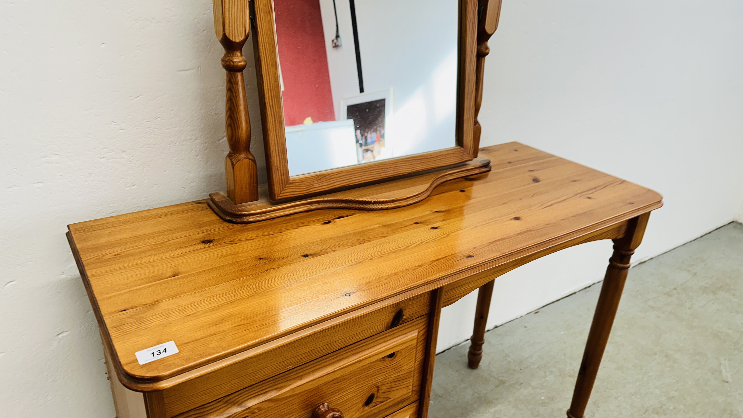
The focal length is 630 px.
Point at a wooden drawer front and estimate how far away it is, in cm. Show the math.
Location: (292, 353)
Endpoints: (165, 402), (430, 297)
Size in the image = sqrt((430 - 165)^2 + (402 - 297)^2) = 285 px
Actual size: about 39.0 cm
Distance = focal length * actual size / size in the image = 630 * 39.0 / 285 = 86.2 cm
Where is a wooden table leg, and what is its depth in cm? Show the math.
Location: (605, 312)
Endpoints: (573, 416), (637, 217)
Size in the image = sqrt((637 - 573)^2 + (416 - 217)^2) = 209 px
Actual size: about 46.4 cm
Distance = focal length * actual size / size in the image = 630 * 46.4 / 209 = 139.9 cm
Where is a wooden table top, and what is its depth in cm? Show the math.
Location: (323, 254)
Endpoints: (96, 303), (653, 192)
Size in the image = sqrt((653 - 96)^2 + (303 - 192)^2) = 568 px
Actual size: about 89.2 cm
Distance = focal length * actual size / size in the image = 630 * 89.2 / 568 = 98.9 cm
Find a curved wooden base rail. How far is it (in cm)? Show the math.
Location: (349, 196)
Endpoints: (218, 214), (490, 170)
Size in the image = sqrt((490 - 218)^2 + (214 - 170)^2) = 276 px
Actual size: about 50.0 cm
Distance = focal length * actual size / size in the image = 630 * 50.0 / 276 = 114.1 cm
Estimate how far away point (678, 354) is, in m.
1.828
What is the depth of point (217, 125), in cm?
115.9
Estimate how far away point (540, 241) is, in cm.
105.3
